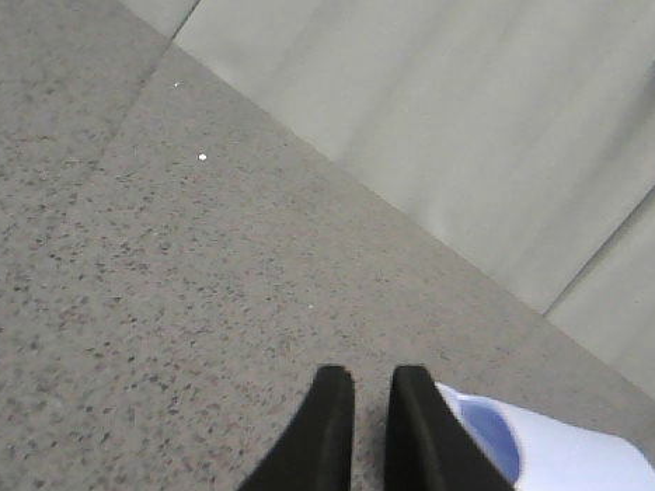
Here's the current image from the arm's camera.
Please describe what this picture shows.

The picture shows two dark gripper fingers near a white object with a bluish interior on a speckled grey-brown surface, with a pale, curtain-like backdrop behind it.

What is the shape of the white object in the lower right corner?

It appears rounded and roughly cylindrical, with an opening at the end facing the gripper.

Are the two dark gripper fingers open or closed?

Slightly open

Compare the depth of point (354, 16) and the spot near (586, 472); which is closer to the camera?

The spot near (586, 472).

